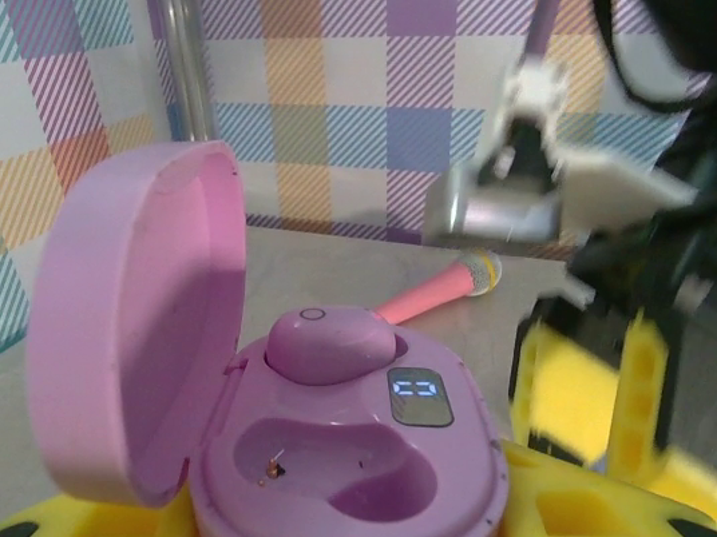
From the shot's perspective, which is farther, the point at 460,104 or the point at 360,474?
the point at 460,104

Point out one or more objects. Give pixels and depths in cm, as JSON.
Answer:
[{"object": "case", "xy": [353, 481], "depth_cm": 6.4}]

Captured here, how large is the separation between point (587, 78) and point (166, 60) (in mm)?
562

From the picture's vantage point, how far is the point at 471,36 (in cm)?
64.3

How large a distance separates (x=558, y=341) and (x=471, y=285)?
343mm

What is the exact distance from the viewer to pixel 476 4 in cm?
62.5

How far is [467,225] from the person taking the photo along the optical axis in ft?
0.547

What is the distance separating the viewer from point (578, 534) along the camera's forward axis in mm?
68

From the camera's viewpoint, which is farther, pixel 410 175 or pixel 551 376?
pixel 410 175

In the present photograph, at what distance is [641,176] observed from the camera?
6.60 inches

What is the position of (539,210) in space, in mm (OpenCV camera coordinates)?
(57, -18, 167)

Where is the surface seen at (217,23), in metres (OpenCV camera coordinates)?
(-0.198, -0.345, 0.729)

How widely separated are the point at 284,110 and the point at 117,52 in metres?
0.229

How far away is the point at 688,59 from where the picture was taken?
0.585 ft

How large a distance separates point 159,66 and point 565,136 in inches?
21.85

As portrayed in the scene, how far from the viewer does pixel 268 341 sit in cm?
8.6

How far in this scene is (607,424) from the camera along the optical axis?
0.203 meters

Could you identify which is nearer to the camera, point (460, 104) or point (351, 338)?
point (351, 338)
